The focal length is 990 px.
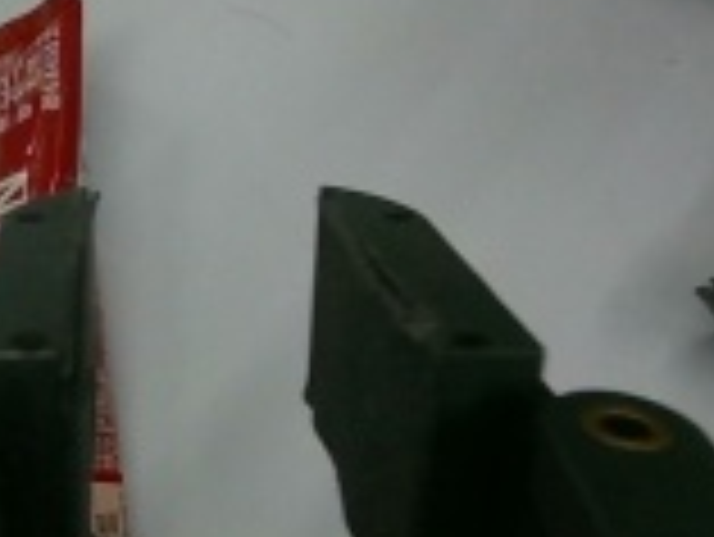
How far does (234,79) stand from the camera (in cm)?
18.8

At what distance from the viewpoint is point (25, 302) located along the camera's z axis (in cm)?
8.0

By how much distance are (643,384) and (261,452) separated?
0.07m

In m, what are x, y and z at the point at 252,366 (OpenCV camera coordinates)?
(-0.018, 0.016, 0.164)

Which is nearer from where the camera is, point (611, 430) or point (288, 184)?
point (611, 430)

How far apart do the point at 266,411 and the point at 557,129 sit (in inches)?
3.27

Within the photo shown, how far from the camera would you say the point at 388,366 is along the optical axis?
85mm

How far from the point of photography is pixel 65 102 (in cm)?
15.5

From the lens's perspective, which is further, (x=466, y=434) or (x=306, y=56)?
(x=306, y=56)

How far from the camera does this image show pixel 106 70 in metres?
0.18

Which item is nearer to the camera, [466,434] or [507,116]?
[466,434]

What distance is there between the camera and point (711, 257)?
19.9 centimetres

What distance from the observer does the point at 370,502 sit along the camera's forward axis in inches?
3.54

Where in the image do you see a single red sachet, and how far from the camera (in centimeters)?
(38, 111), 15.5 centimeters

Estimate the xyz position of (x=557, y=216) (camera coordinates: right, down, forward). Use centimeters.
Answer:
(3.5, -1.0, 19.4)

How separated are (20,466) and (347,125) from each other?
0.13 meters

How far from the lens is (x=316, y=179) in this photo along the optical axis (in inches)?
7.22
